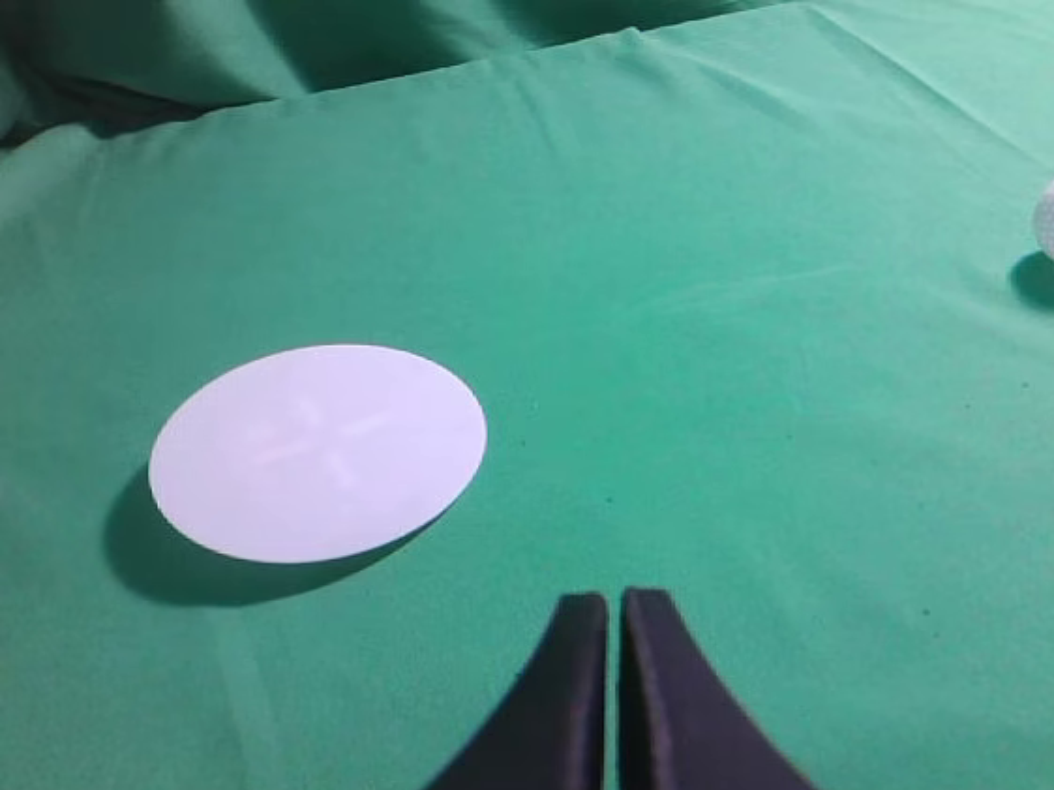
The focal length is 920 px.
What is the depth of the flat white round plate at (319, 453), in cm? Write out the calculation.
Real size ≈ 11.9 cm
Opposite edges: (151, 484), (484, 422)
Apparent size = √((484 - 151)² + (484 - 422)²) = 339 px
Distance from the camera = focal length · real size / apparent size = 920 · 11.9 / 339 = 32.3 cm
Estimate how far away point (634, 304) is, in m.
0.407
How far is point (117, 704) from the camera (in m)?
0.272
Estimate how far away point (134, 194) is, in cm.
55.3
